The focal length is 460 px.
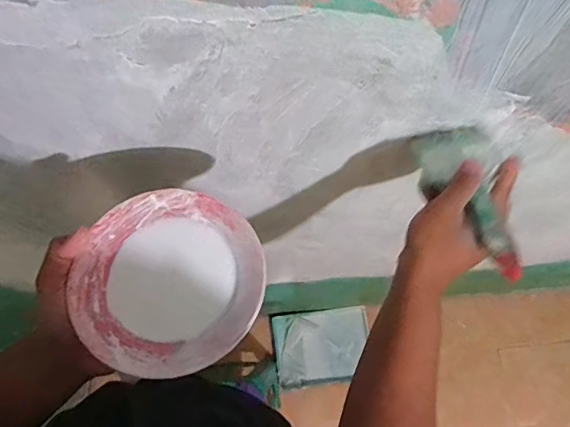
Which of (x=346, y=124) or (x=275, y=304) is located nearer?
(x=346, y=124)

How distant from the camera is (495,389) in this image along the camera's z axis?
1804 millimetres

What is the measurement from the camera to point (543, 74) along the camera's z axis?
380 mm

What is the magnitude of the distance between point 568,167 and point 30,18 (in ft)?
1.983

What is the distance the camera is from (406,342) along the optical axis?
0.386 metres

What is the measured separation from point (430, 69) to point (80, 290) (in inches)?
12.76

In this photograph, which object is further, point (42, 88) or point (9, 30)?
point (42, 88)

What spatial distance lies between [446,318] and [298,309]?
62.2 centimetres

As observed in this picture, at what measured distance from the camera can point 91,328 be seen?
0.354 m

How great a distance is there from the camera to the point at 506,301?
1831mm

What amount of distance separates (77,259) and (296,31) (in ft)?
0.796

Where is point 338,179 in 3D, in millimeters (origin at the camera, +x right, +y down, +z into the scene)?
(65, -41, 556)

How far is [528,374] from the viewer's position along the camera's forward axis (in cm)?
179.7

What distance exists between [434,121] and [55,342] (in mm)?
385

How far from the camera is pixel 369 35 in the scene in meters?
0.316

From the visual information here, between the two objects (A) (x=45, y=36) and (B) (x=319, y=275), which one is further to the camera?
(B) (x=319, y=275)

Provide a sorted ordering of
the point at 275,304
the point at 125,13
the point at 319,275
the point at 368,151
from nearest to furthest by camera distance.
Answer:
the point at 125,13 < the point at 368,151 < the point at 319,275 < the point at 275,304

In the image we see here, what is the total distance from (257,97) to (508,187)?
0.235m

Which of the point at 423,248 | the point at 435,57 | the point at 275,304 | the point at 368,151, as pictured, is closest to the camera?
the point at 435,57

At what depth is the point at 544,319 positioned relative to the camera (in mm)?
1823

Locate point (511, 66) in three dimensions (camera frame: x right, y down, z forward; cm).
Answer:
(18.5, -12.0, 36.5)

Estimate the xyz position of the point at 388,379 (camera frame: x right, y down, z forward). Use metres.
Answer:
(0.088, 0.141, 0.384)

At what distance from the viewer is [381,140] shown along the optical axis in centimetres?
46.8
